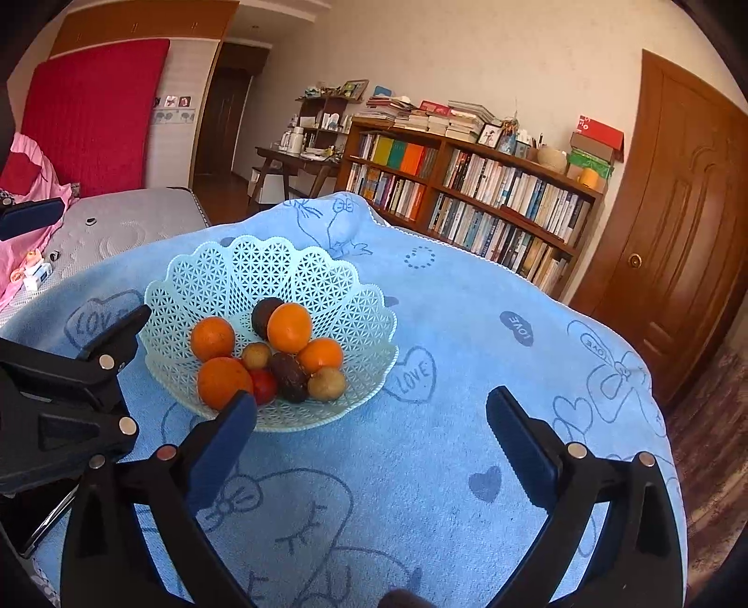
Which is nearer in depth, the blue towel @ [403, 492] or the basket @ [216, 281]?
The blue towel.
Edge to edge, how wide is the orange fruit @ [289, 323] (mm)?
Approx. 36 millimeters.
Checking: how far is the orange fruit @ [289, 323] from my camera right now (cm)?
Approx. 21.9 centimeters.
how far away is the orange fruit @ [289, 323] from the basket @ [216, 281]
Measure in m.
Approx. 0.107 meters.
